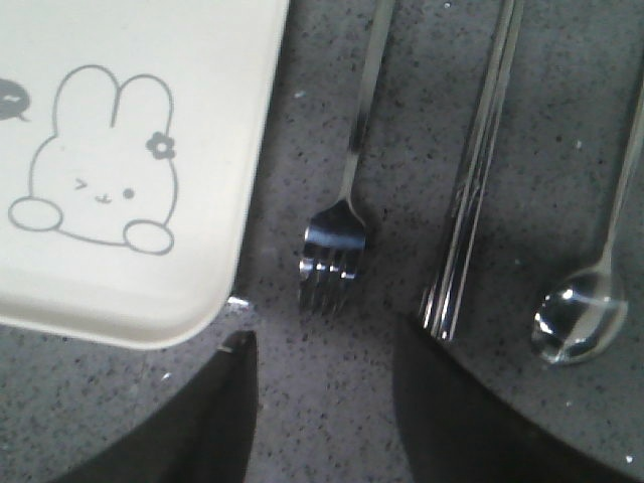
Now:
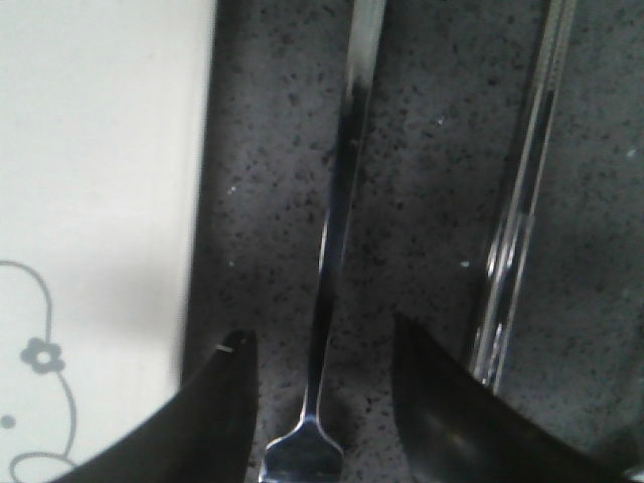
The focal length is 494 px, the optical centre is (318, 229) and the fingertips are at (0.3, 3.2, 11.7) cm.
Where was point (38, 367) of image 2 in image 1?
[157, 154]
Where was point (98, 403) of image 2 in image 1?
[194, 186]
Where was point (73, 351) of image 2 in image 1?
[182, 146]
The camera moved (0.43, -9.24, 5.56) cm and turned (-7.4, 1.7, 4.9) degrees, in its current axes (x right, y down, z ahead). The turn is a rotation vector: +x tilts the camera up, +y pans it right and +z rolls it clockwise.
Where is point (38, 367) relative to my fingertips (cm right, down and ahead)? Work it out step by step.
Match in image 1: (157, 154)
Lens distortion: small
Corrected for the turn = (157, 154) rotated by (7.4, -1.7, -4.9) degrees = (127, 101)
Disparity in y = 101 − 367 = -266 px
Pixels from centre = 101 − 229 = -128 px
Depth = (focal length × move down − pixels from centre × move ahead) / disparity = (494 × (-9.24) − (-128) × 5.56) / (-266) = (-4564.56 − (-711.68)) / (-266) = -3852.88 / (-266) = 14.5 cm
Right of the camera = (x − centre x) × depth / focal length = (38 − 318) × 14.5 / 494 = -8.2 cm
Down from the camera = (y − centre y) × depth / focal length = (367 − 229) × 14.5 / 494 = 4.1 cm
Offset = (right, down, depth) − fingertips = (-8.2, 4.1, 14.5) − (0.3, 3.2, 11.7) = (-8.5, 0.9, 2.8) cm
Between the fingers? no
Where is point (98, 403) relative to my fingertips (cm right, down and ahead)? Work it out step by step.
Match in image 1: (194, 186)
Lens distortion: small
Corrected for the turn = (194, 186) rotated by (7.4, -1.7, -4.9) degrees = (170, 132)
Disparity in y = 132 − 403 = -271 px
Pixels from centre = 132 − 229 = -97 px
Depth = (focal length × move down − pixels from centre × move ahead) / disparity = (494 × (-9.24) − (-97) × 5.56) / (-271) = (-4564.56 − (-539.32)) / (-271) = -4025.24 / (-271) = 14.9 cm
Right of the camera = (x − centre x) × depth / focal length = (98 − 318) × 14.9 / 494 = -6.6 cm
Down from the camera = (y − centre y) × depth / focal length = (403 − 229) × 14.9 / 494 = 5.2 cm
Offset = (right, down, depth) − fingertips = (-6.6, 5.2, 14.9) − (0.3, 3.2, 11.7) = (-6.9, 2.0, 3.2) cm
Between the fingers? no
